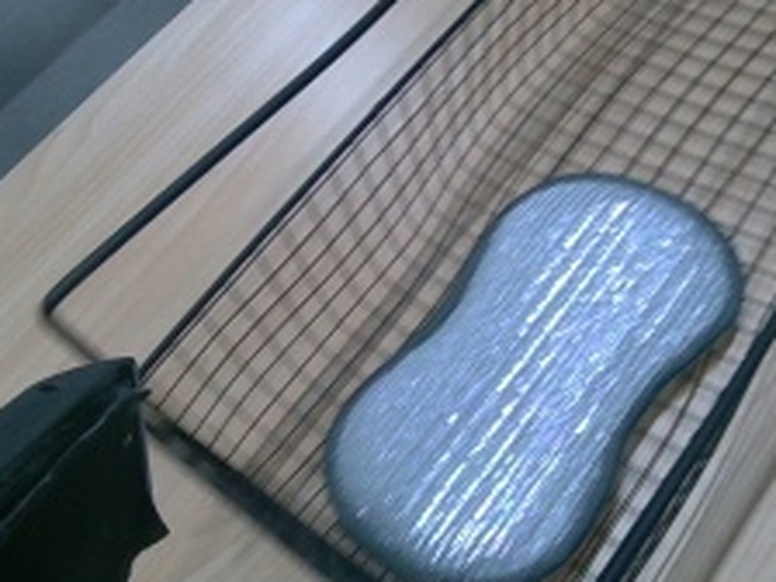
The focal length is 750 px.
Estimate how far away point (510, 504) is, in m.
0.24
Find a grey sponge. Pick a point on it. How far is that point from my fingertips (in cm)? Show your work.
Where the fingertips would meet: pixel (473, 393), depth ≈ 11.4 cm
Grey sponge: pixel (542, 375), depth ≈ 25.9 cm
Forward = object depth - fingertip depth = 25.9 - 11.4 = 14.5 cm
Right of the fingertips ≈ 3.6 cm
Down from the fingertips ≈ 0.4 cm
Straight-line distance = √(forward² + right² + down²) = √(14.5² + 3.6² + 0.4²) = 14.9 cm
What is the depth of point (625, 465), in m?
0.26
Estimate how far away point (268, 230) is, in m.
0.33
